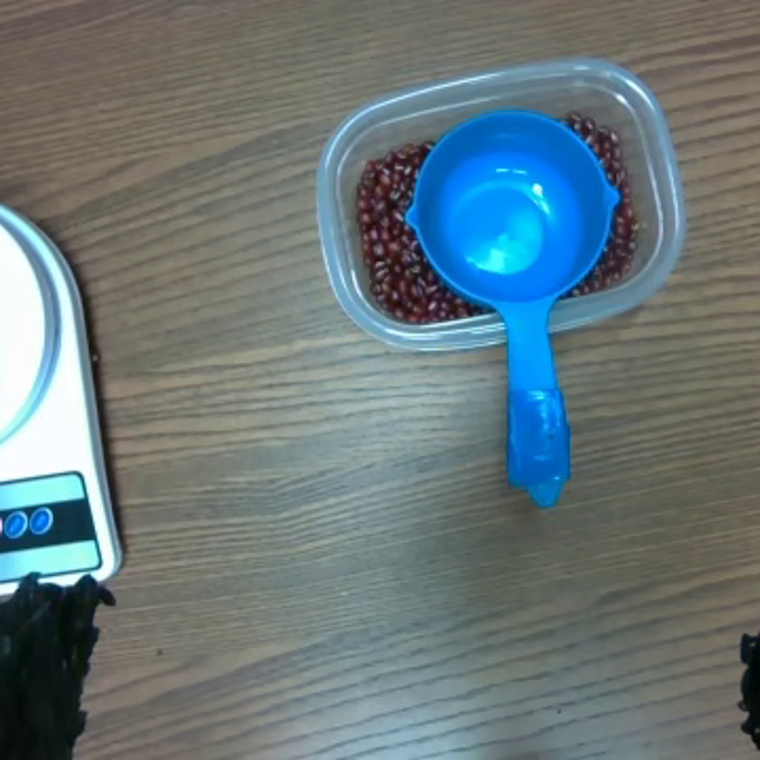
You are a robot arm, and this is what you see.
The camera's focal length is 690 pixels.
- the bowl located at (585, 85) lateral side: right
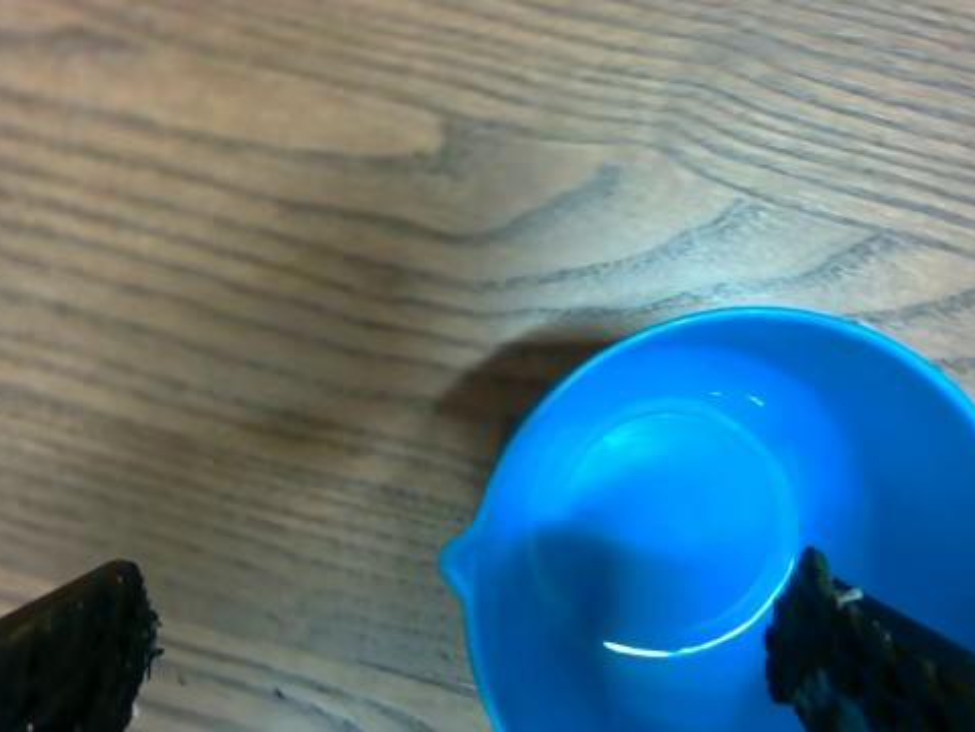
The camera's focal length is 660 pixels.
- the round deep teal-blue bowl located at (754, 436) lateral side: right
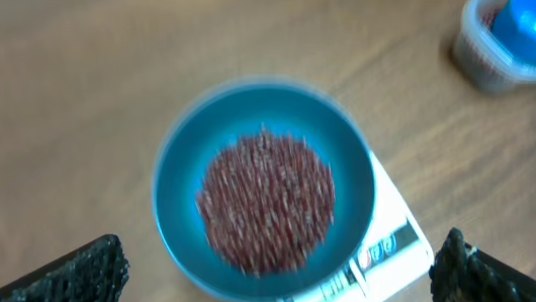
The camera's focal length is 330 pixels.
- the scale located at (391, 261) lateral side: right
